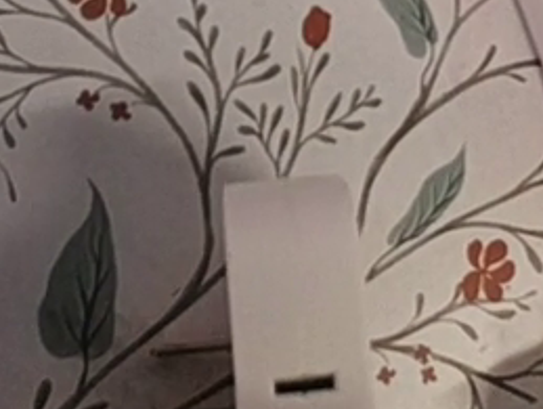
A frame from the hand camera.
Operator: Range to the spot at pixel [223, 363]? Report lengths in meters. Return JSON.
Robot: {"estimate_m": 0.13}
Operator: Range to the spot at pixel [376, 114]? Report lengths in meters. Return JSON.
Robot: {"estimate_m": 0.15}
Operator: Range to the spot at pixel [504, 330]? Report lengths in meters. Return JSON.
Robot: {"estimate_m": 0.16}
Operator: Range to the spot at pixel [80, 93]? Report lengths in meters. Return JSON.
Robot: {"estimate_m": 0.13}
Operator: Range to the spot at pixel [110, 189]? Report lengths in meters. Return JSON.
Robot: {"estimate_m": 0.13}
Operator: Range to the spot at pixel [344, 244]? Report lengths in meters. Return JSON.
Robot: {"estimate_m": 0.08}
